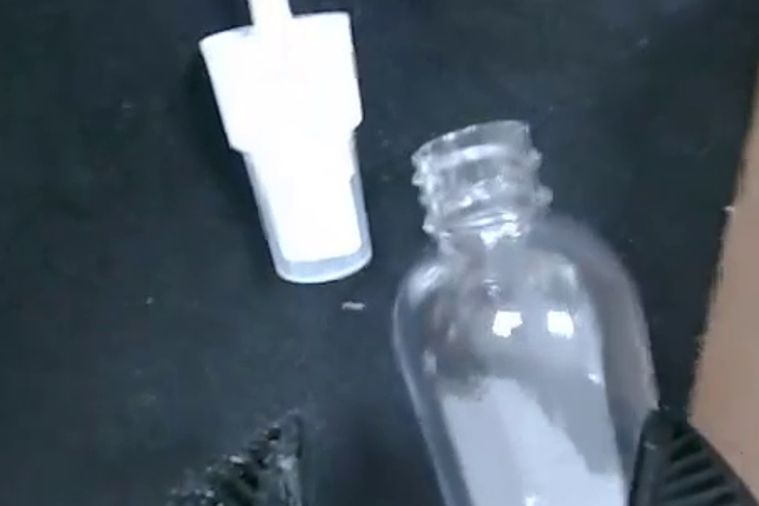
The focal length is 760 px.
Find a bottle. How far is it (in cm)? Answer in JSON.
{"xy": [520, 334], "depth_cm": 12.0}
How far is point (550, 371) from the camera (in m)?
0.122
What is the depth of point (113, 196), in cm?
13.8
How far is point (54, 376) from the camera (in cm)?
15.2
